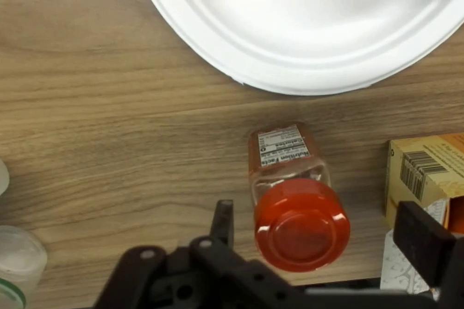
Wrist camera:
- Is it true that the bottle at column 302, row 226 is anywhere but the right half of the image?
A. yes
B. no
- B
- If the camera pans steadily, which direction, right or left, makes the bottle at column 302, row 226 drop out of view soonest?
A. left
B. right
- A
